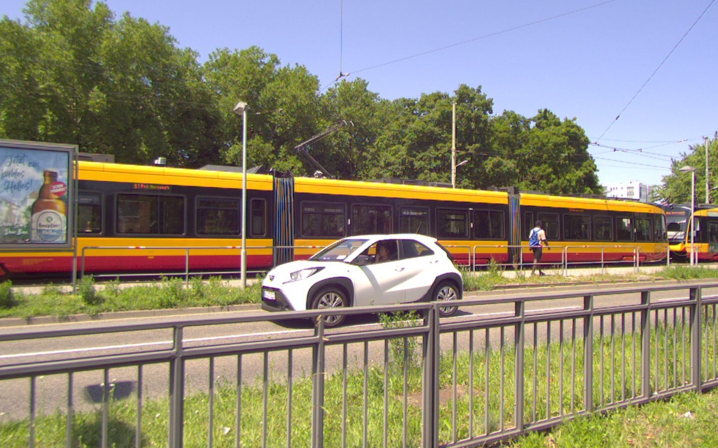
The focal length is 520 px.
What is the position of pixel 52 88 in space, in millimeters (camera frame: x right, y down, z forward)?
(-25056, -10691, 42761)

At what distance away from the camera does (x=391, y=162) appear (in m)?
49.9

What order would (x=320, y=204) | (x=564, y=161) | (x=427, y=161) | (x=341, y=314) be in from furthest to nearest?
(x=564, y=161) > (x=427, y=161) > (x=320, y=204) > (x=341, y=314)

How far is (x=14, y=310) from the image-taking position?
884cm

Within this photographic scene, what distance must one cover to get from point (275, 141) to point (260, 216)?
176 ft

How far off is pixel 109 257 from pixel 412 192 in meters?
11.2

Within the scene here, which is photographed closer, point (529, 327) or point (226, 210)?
point (529, 327)

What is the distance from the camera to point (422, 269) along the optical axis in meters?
9.48

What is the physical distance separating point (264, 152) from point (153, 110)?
11833 millimetres

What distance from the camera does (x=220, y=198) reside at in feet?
62.9

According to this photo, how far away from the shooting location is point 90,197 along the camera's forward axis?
1516cm

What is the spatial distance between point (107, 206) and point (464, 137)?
39.9 m

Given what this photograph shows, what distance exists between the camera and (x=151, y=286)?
34.4ft

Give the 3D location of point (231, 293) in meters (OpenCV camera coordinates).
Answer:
(-2.63, 1.37, 10.72)

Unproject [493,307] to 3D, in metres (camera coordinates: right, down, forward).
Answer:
(2.67, 1.60, 10.36)

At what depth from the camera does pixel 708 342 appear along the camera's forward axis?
576 cm

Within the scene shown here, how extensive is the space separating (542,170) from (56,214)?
5199 cm

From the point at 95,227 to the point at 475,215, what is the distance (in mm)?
16472

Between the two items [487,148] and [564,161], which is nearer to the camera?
[487,148]

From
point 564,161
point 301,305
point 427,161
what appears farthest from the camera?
point 564,161

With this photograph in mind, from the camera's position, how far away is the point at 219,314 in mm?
9428

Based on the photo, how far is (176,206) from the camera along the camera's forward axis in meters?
18.4

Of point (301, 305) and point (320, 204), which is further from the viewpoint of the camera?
point (320, 204)
